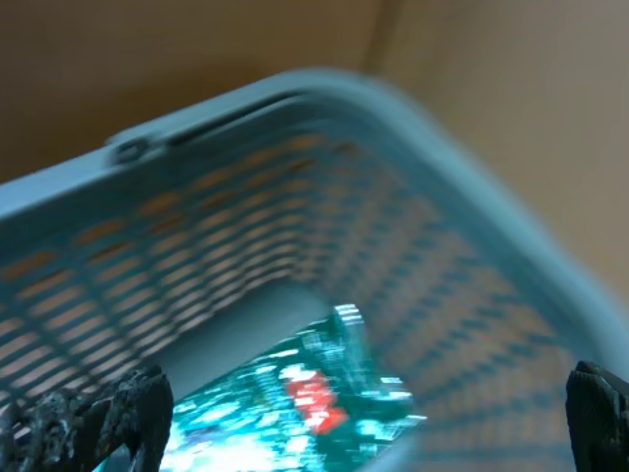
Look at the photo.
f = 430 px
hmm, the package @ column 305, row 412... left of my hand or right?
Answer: left
